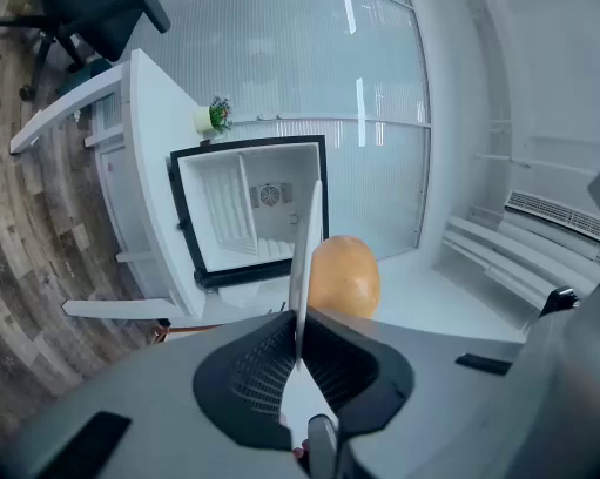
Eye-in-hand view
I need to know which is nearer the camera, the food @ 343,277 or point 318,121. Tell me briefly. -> Going with the food @ 343,277.
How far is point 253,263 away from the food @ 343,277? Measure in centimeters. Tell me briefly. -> 50.6 centimetres or so.
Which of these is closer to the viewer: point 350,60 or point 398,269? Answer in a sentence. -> Pretty sure it's point 350,60.
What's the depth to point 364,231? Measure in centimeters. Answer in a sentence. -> It's 128.0 centimetres away.
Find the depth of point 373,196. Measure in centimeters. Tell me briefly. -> Maybe 117.4 centimetres.
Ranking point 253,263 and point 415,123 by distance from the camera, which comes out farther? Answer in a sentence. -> Point 415,123 sits farther back.
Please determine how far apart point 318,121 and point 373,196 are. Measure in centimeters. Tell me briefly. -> Estimated: 63.6 centimetres.
